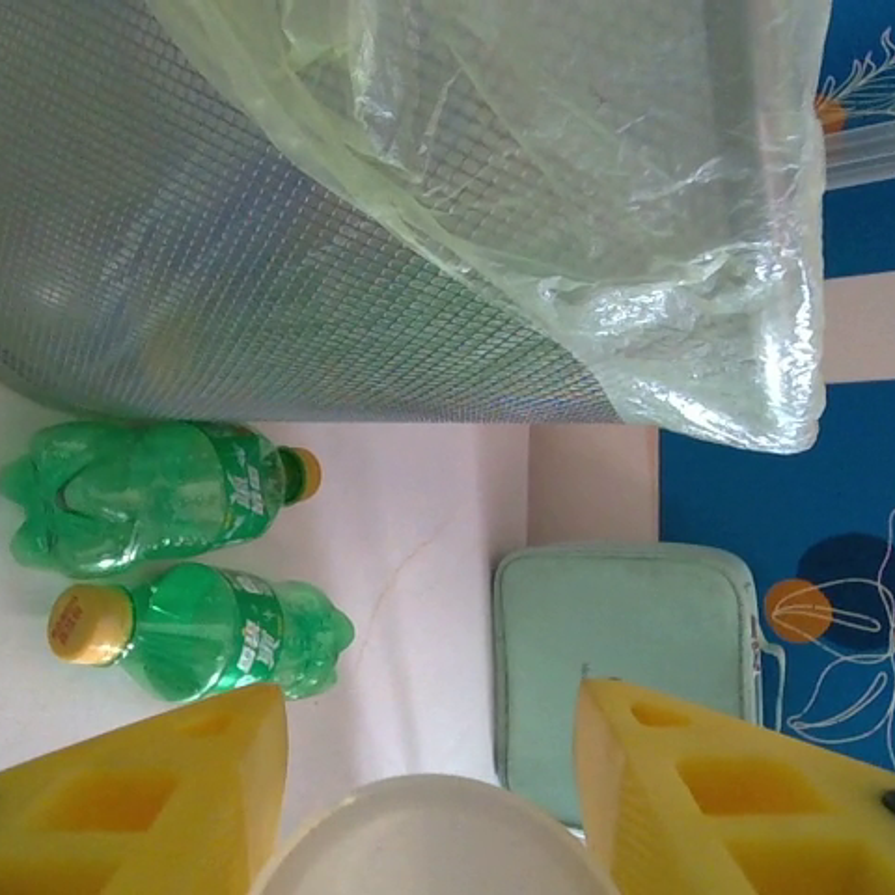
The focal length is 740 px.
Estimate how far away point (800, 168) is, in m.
0.109
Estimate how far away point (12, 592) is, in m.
0.293
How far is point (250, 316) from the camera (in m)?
0.203
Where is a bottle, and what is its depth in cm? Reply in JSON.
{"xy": [114, 495], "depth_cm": 27.7}
